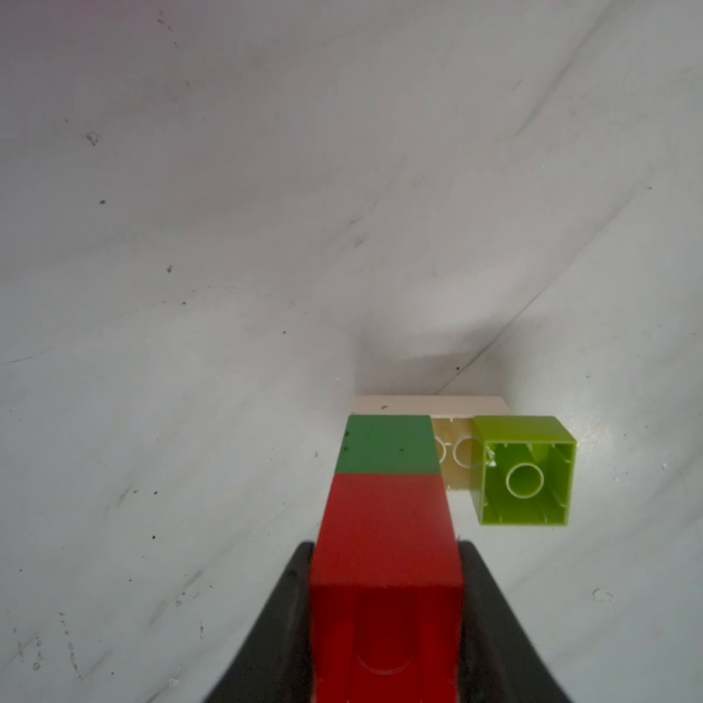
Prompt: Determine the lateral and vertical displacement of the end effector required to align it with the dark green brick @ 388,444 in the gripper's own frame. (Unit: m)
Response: About 0.000 m left and 0.007 m up.

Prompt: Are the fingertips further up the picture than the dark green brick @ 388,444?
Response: No.

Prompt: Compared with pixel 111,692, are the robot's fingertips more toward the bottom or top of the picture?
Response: The robot's fingertips are nearer the top of the picture than pixel 111,692.

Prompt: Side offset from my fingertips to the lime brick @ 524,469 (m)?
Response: From here, 0.047 m right.

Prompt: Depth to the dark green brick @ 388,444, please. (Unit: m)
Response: Maybe 0.121 m.

